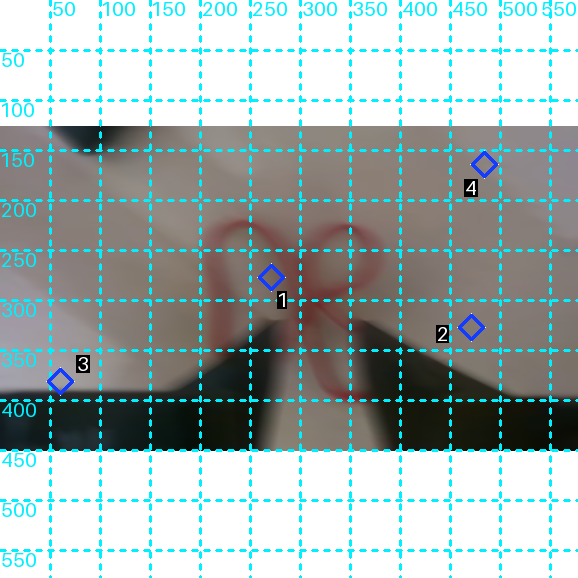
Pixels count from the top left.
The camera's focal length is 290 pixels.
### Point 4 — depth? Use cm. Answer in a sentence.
I'd say 10.5 cm.

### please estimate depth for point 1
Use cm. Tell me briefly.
Roughly 11.3 cm.

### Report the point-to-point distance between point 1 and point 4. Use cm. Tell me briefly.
Around 8.8 cm, point to point.

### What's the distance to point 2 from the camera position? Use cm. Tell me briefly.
Approximately 11.7 cm.

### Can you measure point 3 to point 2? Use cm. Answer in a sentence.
That's roughly 17.0 cm.

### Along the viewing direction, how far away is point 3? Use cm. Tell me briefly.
12.1 cm.

